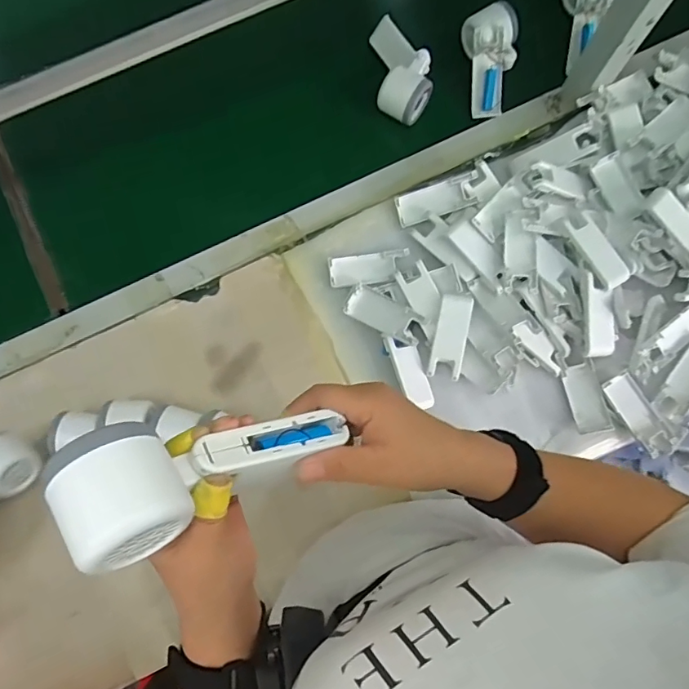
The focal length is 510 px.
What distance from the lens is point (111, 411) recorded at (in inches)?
22.69

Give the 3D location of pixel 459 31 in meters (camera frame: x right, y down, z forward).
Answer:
(0.151, -0.415, 0.709)

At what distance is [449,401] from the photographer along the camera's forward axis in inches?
24.79

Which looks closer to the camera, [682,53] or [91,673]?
[91,673]

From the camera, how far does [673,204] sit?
59.4 cm

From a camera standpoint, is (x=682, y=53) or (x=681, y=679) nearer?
(x=681, y=679)

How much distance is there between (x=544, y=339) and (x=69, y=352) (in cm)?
59.0

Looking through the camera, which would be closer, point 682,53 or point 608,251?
point 608,251

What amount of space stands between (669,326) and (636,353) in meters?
0.052

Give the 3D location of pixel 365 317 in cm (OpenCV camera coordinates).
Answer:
(2.4, -3.2, 63.4)

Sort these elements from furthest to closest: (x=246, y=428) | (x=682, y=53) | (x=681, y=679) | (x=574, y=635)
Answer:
1. (x=682, y=53)
2. (x=246, y=428)
3. (x=574, y=635)
4. (x=681, y=679)

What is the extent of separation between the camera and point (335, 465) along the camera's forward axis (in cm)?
30.9

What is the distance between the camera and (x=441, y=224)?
2.135ft

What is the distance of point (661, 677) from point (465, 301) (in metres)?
0.452

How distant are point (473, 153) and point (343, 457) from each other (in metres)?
0.519

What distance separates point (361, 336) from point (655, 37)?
0.585 meters

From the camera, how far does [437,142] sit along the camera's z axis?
0.707 m

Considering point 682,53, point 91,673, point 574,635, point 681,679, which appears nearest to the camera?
point 681,679

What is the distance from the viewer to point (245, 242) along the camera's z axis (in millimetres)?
677

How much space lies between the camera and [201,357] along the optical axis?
647mm

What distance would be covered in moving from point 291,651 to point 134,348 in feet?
1.477

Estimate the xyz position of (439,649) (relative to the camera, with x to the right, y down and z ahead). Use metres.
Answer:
(0.047, 0.151, 0.247)

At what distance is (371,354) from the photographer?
636 mm
